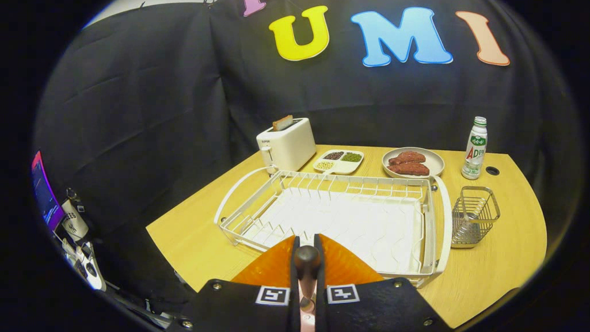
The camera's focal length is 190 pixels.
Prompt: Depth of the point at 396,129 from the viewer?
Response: 64.8 centimetres

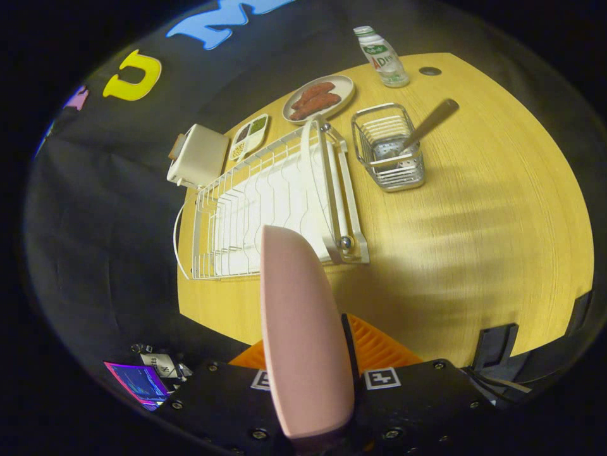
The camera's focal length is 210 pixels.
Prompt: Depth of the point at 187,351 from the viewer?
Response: 85.3 centimetres

